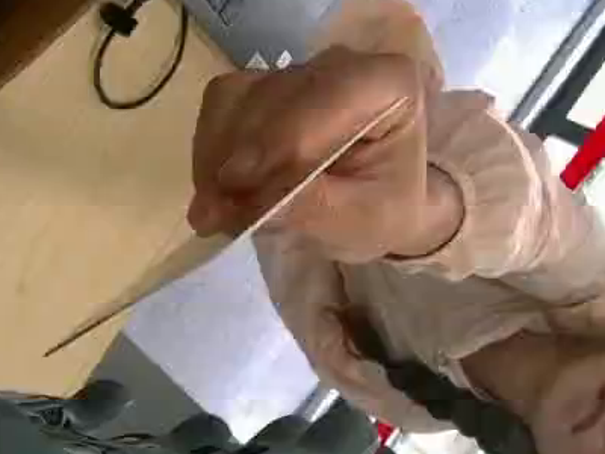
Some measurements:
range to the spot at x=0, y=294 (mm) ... 468
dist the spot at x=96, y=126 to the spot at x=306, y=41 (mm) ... 215
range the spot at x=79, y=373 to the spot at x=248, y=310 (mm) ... 2079
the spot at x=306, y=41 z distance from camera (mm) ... 582
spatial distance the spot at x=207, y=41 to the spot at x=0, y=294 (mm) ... 249
